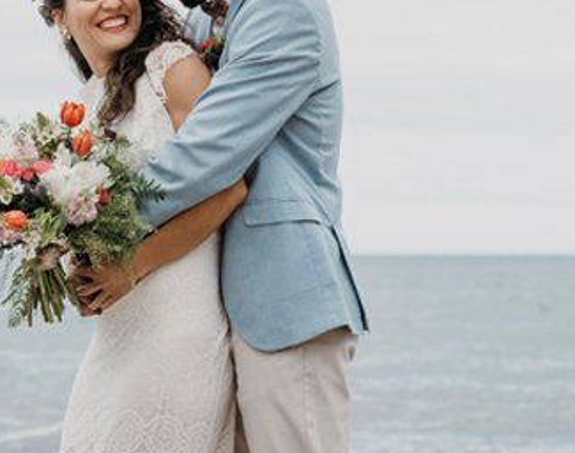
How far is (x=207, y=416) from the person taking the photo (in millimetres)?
3899

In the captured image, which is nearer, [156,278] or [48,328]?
[156,278]

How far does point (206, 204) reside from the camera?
12.4 ft

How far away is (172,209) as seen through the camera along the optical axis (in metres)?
3.73

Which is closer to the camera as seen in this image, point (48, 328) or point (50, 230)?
point (50, 230)

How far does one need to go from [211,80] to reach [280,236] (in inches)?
16.7

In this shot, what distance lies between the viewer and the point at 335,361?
12.7 ft

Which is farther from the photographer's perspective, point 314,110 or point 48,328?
point 48,328

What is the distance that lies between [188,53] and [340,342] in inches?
30.4

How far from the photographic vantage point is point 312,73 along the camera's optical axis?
3.83 metres

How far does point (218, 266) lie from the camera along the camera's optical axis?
3.95 m

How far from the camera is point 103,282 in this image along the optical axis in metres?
3.77

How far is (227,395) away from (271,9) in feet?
2.94

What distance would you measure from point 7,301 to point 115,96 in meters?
0.57

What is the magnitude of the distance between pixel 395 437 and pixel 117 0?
1494 cm

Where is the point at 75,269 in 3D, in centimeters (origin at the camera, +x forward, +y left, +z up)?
(378, 48, -10)

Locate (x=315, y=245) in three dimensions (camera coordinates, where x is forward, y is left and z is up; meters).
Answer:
(3.81, -0.06, -0.04)

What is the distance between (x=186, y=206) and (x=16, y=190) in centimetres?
38

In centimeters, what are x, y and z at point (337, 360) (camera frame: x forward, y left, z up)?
(387, -11, -31)

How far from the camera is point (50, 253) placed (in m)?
3.66

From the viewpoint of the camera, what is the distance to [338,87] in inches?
157
